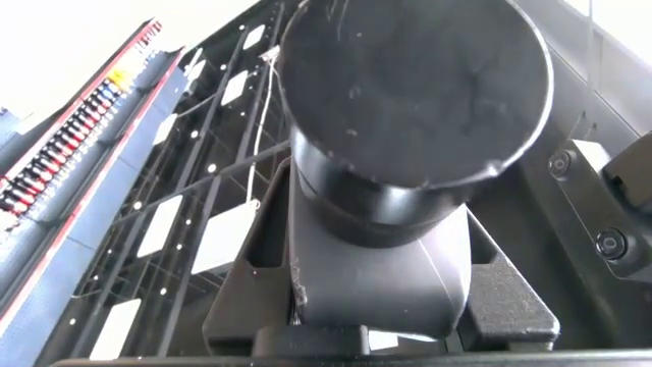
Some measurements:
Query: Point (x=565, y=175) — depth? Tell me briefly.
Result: The photo places point (x=565, y=175) at a depth of 24.6 centimetres.
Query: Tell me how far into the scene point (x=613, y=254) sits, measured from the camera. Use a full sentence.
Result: The estimated depth of point (x=613, y=254) from the camera is 20.6 centimetres.
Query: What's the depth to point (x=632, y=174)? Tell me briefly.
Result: The camera sees point (x=632, y=174) at a depth of 21.0 centimetres.
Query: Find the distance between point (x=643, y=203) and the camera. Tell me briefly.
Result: Point (x=643, y=203) appears at a camera distance of 20.2 centimetres.
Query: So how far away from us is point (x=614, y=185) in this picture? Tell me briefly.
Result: The camera is separated from point (x=614, y=185) by 21.8 centimetres.
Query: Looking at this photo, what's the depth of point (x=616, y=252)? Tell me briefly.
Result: The distance from the camera to point (x=616, y=252) is 20.2 centimetres.
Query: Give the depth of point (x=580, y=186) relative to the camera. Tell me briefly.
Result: Point (x=580, y=186) lies at roughly 23.4 centimetres from the camera.
